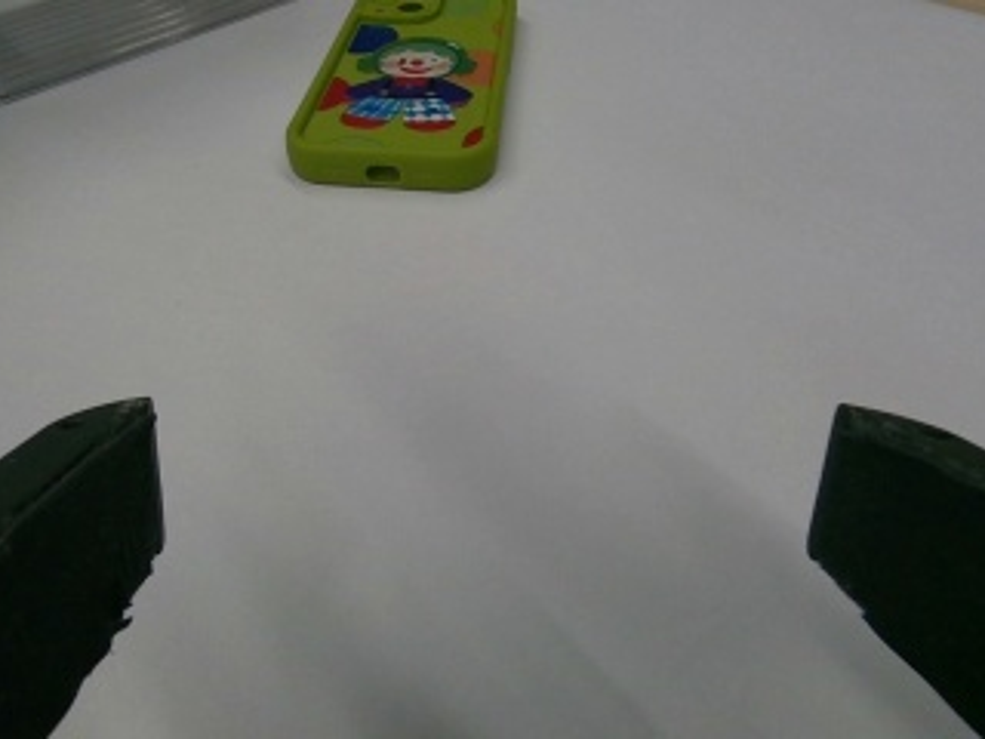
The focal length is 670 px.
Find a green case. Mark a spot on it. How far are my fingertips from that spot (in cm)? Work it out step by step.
Where the fingertips would meet: at (471, 408), depth: about 11.2 cm
Green case: at (392, 127), depth: about 24.1 cm
Ahead = object depth - fingertip depth = 24.1 - 11.2 = 12.9 cm
Right of the fingertips: about -1.8 cm
Down from the fingertips: about -9.4 cm
Straight-line distance = sqrt(ahead^2 + right^2 + down^2) = sqrt(12.9^2 + (-1.8)^2 + (-9.4)^2) = 16.1 cm
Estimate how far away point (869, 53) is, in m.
0.285
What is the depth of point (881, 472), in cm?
7.6
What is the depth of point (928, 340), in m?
0.180
